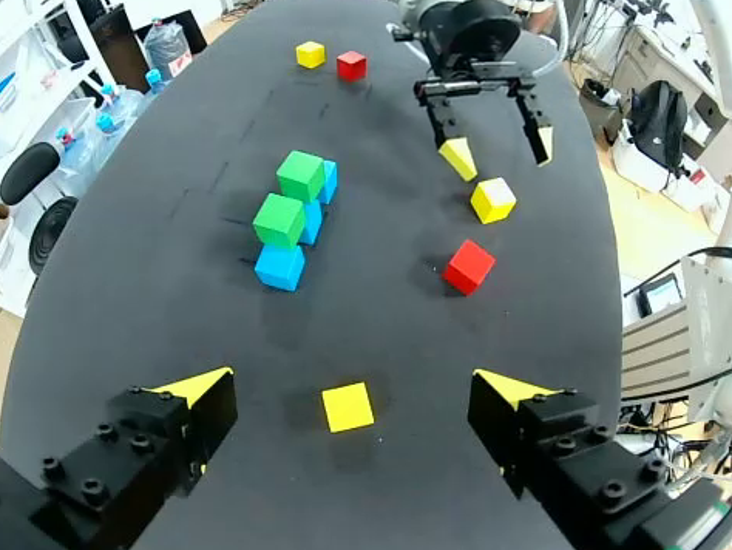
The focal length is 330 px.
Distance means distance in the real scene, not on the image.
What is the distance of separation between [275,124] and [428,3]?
231 mm

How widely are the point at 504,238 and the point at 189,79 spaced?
524 millimetres

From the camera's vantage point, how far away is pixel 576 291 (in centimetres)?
28.2

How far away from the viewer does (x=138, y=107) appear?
97.1cm

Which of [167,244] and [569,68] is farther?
[569,68]

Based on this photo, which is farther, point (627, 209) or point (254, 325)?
point (627, 209)

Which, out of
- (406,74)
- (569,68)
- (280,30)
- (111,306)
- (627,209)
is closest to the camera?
(111,306)

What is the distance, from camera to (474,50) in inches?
9.33

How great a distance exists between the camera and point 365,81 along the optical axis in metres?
0.395

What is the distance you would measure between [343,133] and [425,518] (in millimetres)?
394

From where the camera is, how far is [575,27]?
1551 millimetres

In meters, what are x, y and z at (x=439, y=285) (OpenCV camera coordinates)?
(0.065, 0.009, 0.282)

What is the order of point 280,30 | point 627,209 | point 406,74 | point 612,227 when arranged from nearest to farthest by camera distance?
point 612,227 → point 406,74 → point 280,30 → point 627,209

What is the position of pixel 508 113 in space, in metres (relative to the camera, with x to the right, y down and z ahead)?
(0.201, -0.220, 0.380)

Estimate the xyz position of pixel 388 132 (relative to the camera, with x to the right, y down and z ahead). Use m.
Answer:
(0.027, -0.166, 0.353)

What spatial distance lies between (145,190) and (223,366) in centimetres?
23.8

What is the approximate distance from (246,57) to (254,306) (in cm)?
42.9

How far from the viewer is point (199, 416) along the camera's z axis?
0.078m

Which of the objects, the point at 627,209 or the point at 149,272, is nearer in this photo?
the point at 149,272

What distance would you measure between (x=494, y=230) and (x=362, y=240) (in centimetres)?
13.4

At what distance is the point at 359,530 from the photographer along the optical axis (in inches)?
7.84

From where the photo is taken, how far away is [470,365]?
10.05 inches

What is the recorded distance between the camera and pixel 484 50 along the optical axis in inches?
9.32
